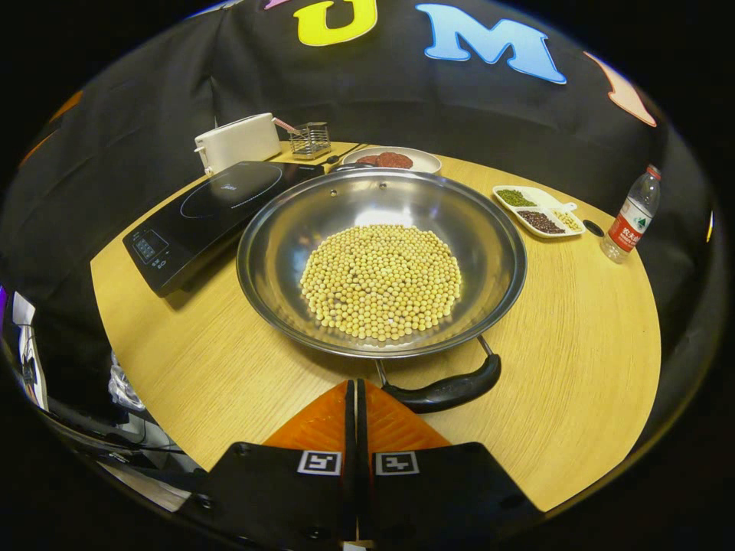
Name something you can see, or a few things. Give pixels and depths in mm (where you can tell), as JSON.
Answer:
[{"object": "water bottle", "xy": [631, 216]}, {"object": "black induction cooktop", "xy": [213, 210], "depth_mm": 297}, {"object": "divided dish", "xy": [539, 210], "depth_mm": 356}, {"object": "wire basket", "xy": [311, 139]}, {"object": "white toaster", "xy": [238, 140], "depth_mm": 454}, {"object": "wide steel pot", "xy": [382, 260], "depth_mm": 266}]

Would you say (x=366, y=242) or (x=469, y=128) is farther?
(x=469, y=128)

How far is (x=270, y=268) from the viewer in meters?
0.226

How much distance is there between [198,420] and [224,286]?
6.94 inches

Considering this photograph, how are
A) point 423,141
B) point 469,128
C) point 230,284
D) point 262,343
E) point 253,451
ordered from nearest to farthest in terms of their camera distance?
point 253,451
point 262,343
point 230,284
point 469,128
point 423,141

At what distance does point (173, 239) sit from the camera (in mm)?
252

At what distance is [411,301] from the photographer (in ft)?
0.760

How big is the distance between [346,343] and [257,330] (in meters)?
0.093

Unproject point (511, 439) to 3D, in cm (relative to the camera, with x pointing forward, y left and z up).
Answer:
(13.5, -12.4, -15.5)

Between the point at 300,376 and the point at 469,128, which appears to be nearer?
the point at 300,376

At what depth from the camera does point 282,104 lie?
25.23 inches

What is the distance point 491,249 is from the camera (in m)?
0.230

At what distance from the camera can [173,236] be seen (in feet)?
0.844

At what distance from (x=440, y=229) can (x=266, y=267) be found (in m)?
0.202

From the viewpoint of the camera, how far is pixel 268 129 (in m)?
0.513

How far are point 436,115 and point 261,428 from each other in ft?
2.537

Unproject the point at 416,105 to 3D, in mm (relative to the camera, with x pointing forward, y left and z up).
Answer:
(508, -137, 523)

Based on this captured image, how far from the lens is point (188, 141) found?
0.744 m
